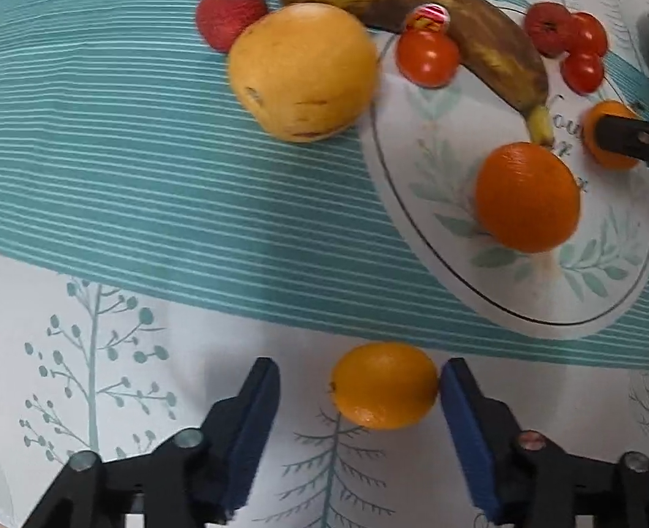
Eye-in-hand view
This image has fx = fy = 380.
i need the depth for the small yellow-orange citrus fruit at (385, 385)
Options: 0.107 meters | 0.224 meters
0.107 meters
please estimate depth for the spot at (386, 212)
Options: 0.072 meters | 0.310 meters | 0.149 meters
0.149 meters
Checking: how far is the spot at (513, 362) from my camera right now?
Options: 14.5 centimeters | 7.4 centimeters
14.5 centimeters
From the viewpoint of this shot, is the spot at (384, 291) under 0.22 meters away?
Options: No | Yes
Yes
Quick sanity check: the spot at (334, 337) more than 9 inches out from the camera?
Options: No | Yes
No
